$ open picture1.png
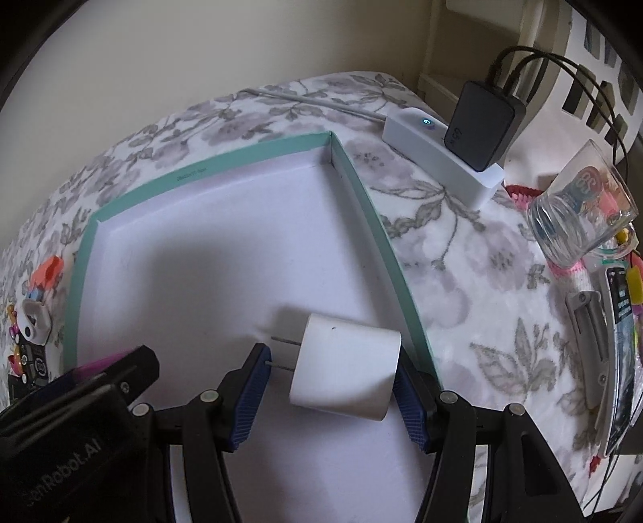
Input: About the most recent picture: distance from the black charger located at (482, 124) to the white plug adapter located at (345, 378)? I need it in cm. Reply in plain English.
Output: The white plug adapter located at (345, 378) lies at a distance from the black charger located at (482, 124) of about 17.8 cm.
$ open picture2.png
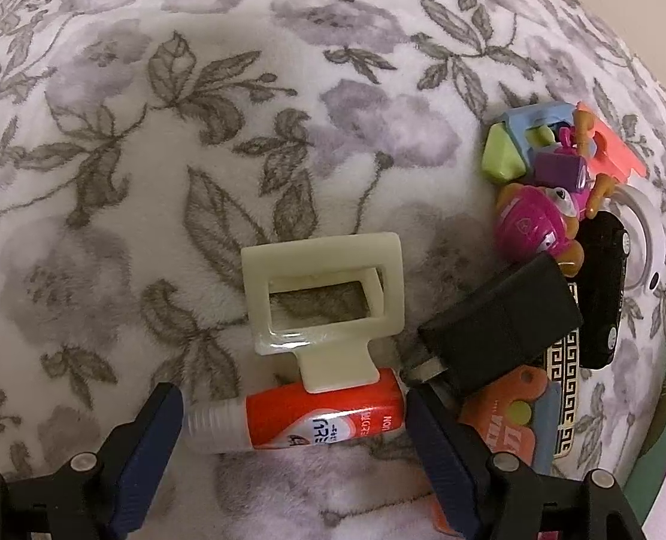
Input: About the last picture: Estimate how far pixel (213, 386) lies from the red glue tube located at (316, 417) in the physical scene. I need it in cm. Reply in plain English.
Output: A straight line from the red glue tube located at (316, 417) to pixel (213, 386) would be 4.3 cm long.
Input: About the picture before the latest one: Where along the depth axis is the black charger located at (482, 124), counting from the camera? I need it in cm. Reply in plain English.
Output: The scene depth at the black charger located at (482, 124) is 11.8 cm.
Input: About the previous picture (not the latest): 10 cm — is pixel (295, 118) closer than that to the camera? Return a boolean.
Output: False
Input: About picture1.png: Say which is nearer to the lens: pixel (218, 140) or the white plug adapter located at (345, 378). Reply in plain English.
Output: Of the white plug adapter located at (345, 378) and pixel (218, 140), the one nearer the lens is the white plug adapter located at (345, 378).
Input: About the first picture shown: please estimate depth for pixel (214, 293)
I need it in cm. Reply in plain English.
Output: From the lens, pixel (214, 293) is about 14.0 cm away.
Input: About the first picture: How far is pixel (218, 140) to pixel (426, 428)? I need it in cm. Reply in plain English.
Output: Straight-line distance, pixel (218, 140) to pixel (426, 428): 28.5 cm.
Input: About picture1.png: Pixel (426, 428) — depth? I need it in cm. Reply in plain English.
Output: Measured from the camera, pixel (426, 428) is 6.4 cm away.
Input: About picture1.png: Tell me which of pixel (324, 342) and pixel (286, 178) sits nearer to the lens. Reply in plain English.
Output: From the camera's viewpoint, the closer of pixel (324, 342) and pixel (286, 178) is pixel (324, 342).
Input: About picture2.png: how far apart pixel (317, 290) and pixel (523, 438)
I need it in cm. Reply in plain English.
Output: In the real scene, pixel (317, 290) and pixel (523, 438) are separated by 9.5 cm, point to point.
